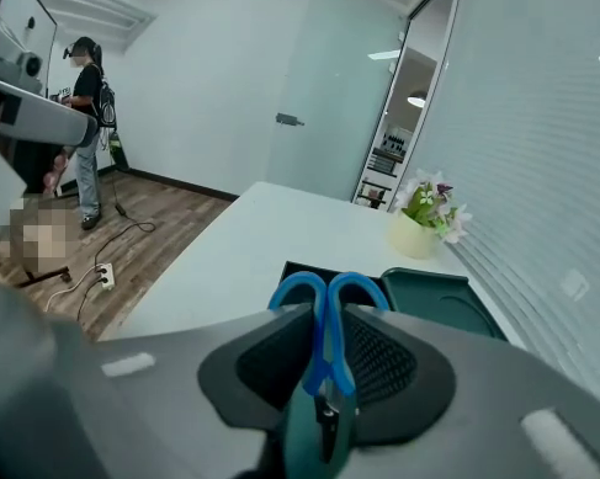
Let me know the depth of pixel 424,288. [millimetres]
about 205 millimetres
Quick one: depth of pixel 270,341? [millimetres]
about 76 millimetres
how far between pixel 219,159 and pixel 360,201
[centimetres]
about 173.7 centimetres
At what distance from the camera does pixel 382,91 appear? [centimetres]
about 132.5 centimetres
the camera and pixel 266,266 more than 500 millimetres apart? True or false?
false
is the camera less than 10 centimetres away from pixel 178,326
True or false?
false
